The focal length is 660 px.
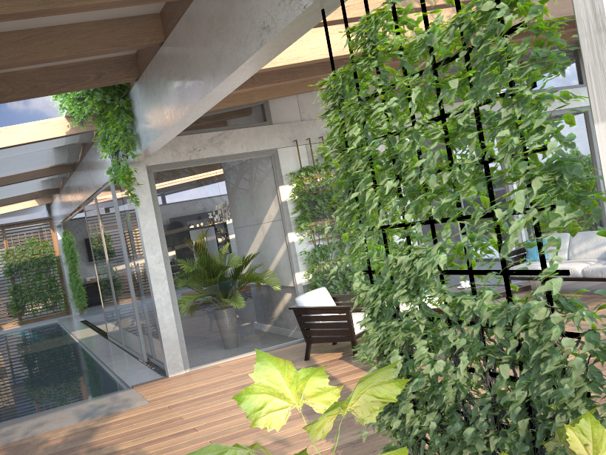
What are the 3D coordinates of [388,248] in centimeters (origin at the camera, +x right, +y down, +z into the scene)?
(41, 10, 316)

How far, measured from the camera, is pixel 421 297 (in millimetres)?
2863

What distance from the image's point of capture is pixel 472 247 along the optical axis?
2.56 metres

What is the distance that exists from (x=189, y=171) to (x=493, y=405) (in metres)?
6.38

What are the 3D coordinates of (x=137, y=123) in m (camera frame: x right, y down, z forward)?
(-1.84, -1.16, 7.23)

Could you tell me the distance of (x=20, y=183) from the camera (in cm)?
1364

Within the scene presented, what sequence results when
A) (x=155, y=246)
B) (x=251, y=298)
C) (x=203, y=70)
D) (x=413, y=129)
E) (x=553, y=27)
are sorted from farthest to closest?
(x=251, y=298) → (x=155, y=246) → (x=203, y=70) → (x=413, y=129) → (x=553, y=27)

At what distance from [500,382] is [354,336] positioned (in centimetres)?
494

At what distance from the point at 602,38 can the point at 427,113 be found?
848 millimetres

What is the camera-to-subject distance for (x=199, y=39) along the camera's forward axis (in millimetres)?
4892

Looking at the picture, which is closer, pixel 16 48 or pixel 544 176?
pixel 544 176

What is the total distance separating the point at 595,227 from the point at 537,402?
993cm

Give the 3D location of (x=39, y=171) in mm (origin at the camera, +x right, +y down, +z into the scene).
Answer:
(-5193, -1109, 12759)

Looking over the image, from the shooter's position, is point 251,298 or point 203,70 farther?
point 251,298

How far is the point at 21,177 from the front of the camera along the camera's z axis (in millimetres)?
12621

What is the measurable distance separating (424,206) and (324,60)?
4.40 metres

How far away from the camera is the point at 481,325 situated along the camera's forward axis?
2702 millimetres

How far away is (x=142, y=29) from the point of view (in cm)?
570

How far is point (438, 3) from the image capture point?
5761mm

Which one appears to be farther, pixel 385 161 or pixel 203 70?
pixel 203 70

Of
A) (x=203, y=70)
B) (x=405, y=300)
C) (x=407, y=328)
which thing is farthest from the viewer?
(x=203, y=70)

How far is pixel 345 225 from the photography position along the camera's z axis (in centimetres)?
350

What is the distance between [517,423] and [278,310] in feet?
21.5
